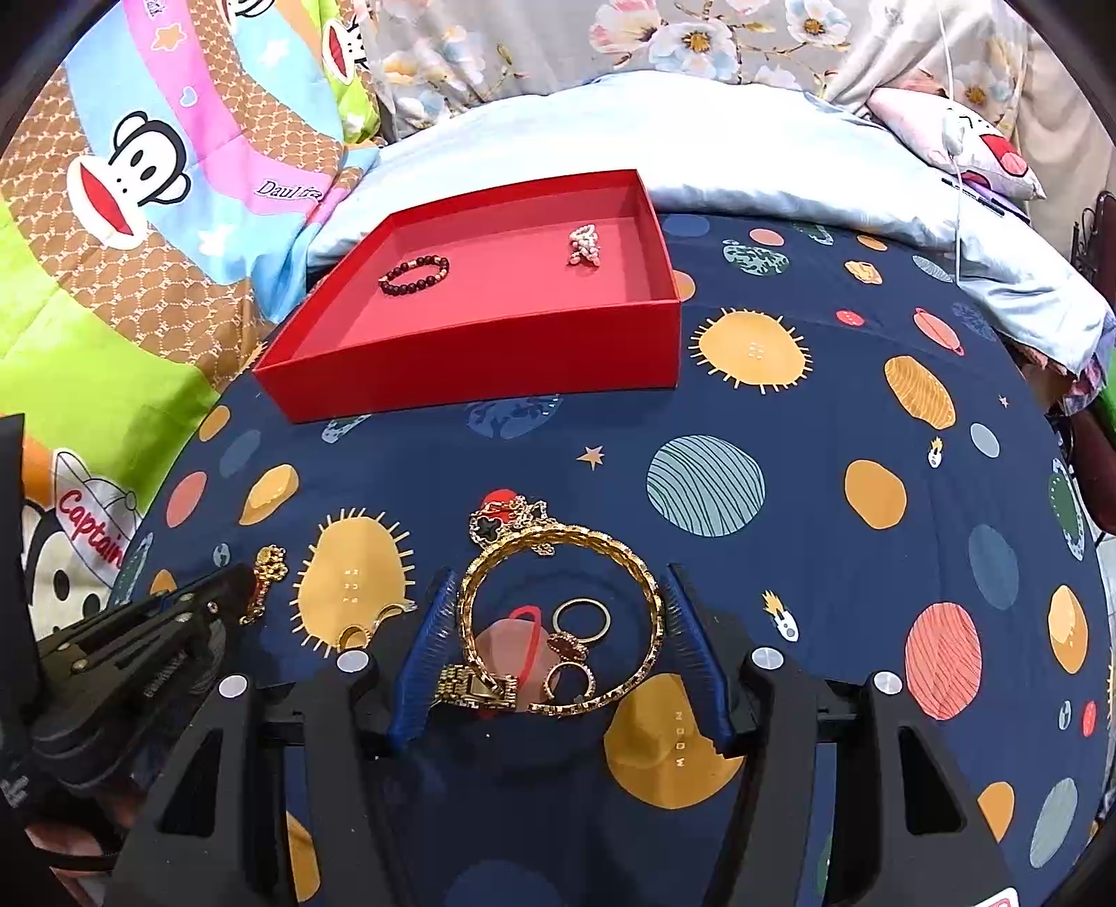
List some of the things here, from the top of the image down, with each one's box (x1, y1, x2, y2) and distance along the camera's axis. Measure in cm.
red box: [254, 170, 681, 422], 28.1 cm
gold ring: [334, 624, 372, 651], 15.7 cm

